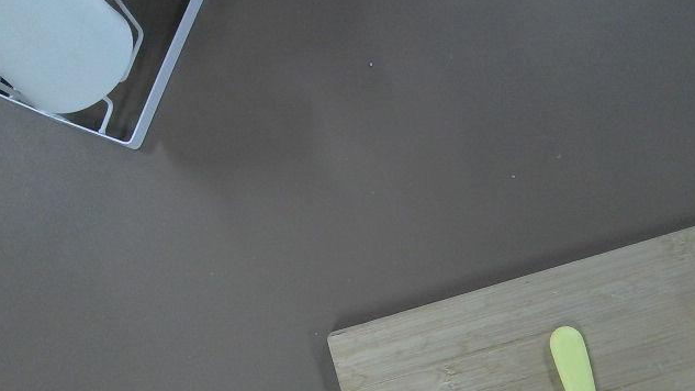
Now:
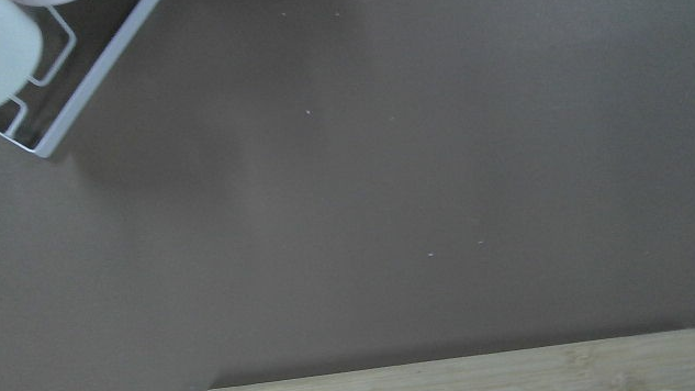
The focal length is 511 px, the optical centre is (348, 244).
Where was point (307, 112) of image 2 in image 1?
[374, 62]
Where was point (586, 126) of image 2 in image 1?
[642, 28]
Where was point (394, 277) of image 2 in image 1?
[485, 201]
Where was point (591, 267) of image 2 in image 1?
[670, 159]
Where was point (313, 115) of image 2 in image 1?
[380, 64]
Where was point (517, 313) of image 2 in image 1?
[608, 214]
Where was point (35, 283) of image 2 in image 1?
[153, 264]
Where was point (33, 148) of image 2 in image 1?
[126, 141]
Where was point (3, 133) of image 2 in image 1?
[97, 131]
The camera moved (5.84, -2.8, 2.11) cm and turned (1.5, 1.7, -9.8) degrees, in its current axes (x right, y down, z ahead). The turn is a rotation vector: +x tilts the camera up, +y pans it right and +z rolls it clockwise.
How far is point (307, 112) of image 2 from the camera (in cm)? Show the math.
Same point in image 1: (374, 62)
Lens distortion: small
With the camera's turn undone = (374, 62) rotated by (-1.5, -1.7, 9.8) degrees = (388, 83)
Disparity in x = 388 - 307 = 81 px
Pixels from centre = 388 - 348 = 40 px
Depth = (focal length · move right - pixels from centre · move ahead) / disparity = (511 · 5.84 - 40 · 2.11) / 81 = (2984.24 - 84.4) / 81 = 2899.84 / 81 = 35.8 cm
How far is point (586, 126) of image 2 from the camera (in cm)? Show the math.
Same point in image 1: (642, 28)
Lens distortion: small
With the camera's turn undone = (642, 28) rotated by (-1.5, -1.7, 9.8) degrees = (650, 97)
Disparity in x = 650 - 586 = 64 px
Pixels from centre = 650 - 348 = 302 px
Depth = (focal length · move right - pixels from centre · move ahead) / disparity = (511 · 5.84 - 302 · 2.11) / 64 = (2984.24 - 637.22) / 64 = 2347.02 / 64 = 36.7 cm
